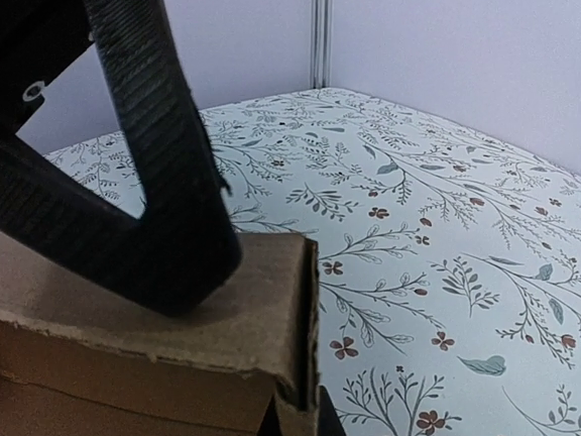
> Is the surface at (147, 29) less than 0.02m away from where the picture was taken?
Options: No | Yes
No
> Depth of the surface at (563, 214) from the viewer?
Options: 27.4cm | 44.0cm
27.4cm
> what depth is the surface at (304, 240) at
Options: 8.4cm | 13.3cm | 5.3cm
8.4cm
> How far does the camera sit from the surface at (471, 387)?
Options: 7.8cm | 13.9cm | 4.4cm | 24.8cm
13.9cm
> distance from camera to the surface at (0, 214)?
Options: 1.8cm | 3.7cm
3.7cm
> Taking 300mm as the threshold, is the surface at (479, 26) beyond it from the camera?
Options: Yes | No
Yes
